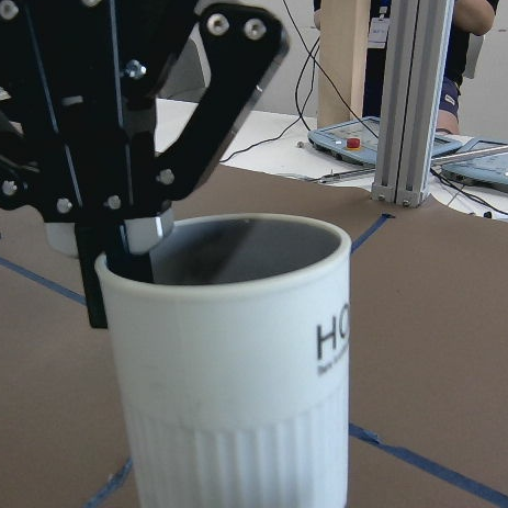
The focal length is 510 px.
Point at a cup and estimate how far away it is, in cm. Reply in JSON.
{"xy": [230, 348], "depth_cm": 15.7}
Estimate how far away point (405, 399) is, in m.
0.381
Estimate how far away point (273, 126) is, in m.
1.432
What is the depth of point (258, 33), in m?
0.150
